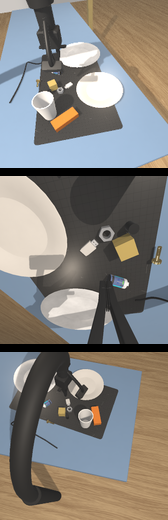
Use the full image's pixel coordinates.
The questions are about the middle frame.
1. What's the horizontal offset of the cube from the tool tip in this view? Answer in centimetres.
Roughly 4.2 centimeters right.
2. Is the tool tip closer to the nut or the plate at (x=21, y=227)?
The answer is the nut.
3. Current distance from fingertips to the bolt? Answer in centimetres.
Looks like 16.6 centimeters.
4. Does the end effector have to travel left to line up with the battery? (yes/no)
No
